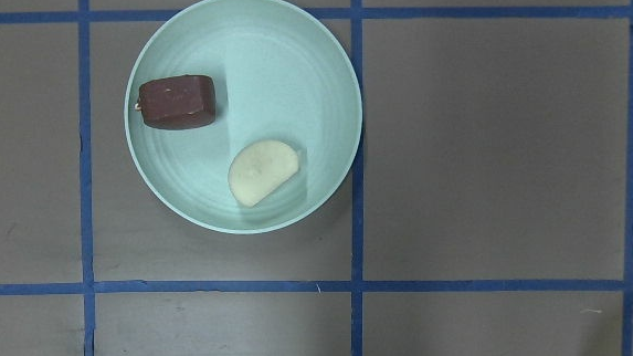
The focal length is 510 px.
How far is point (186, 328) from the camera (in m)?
0.432
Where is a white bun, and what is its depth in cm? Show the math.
Position in the image: (263, 171)
Edges: (232, 192), (289, 145)
Span in the image = sqrt((289 - 232)^2 + (192 - 145)^2) = 74 px
Real span ≈ 6.0 cm
Distance from the camera = focal length * real span / span in the image = 510 * 6.0 / 74 = 41.4 cm
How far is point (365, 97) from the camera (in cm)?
42.0
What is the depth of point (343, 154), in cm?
41.7
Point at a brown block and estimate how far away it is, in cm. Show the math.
Position in the image: (177, 102)
Edges: (137, 102), (214, 102)
Span in the image = 214 - 137 = 77 px
Real span ≈ 5.8 cm
Distance from the camera = focal length * real span / span in the image = 510 * 5.8 / 77 = 38.4 cm
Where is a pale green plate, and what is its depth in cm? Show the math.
Position in the image: (291, 65)
Edges: (124, 113), (361, 113)
Span in the image = 361 - 124 = 237 px
Real span ≈ 18.7 cm
Distance from the camera = focal length * real span / span in the image = 510 * 18.7 / 237 = 40.2 cm
